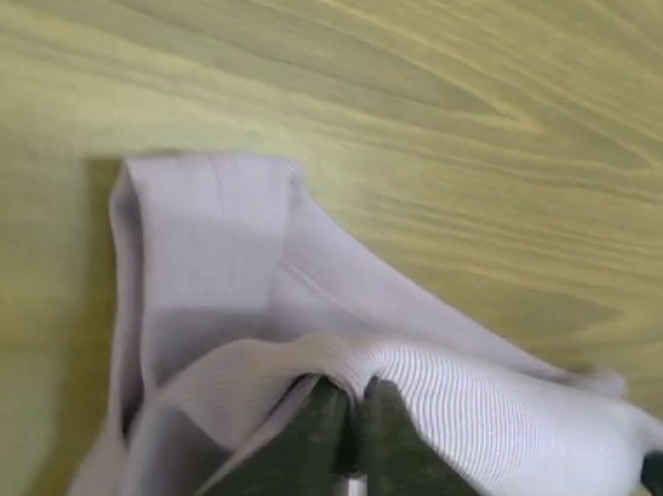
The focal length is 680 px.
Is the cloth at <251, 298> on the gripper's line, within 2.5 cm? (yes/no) No.
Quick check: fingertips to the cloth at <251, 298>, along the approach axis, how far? About 5.0 cm.
